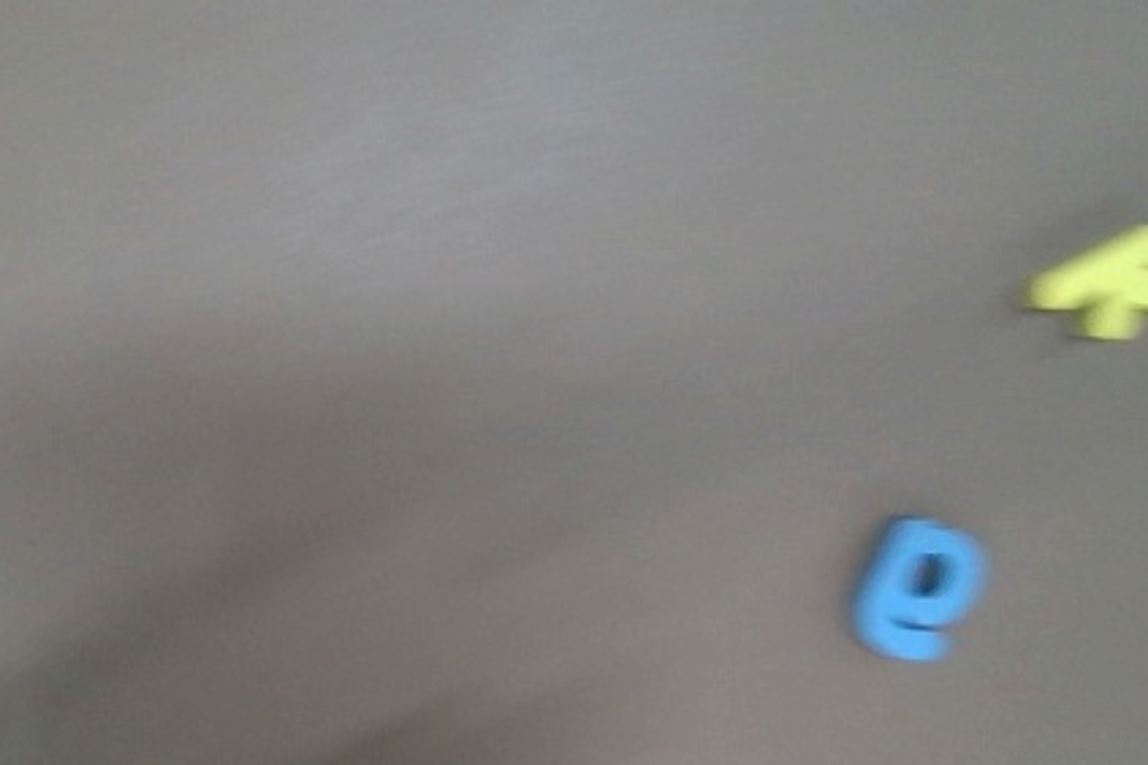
Operator: Keeping the blue letter seen at (921, 584) where it is, which way must the yellow letter seen at (1119, 283) be moved to reach it, right or left?
a. left
b. right
Robot: a
Operator: For the yellow letter seen at (1119, 283) to reach the blue letter seen at (921, 584), which vertical direction in the image does it need to move?
a. down
b. up
Robot: a
Operator: Estimate the width of the blue letter seen at (921, 584): is it above 5 centimeters?
a. No
b. Yes
Robot: a
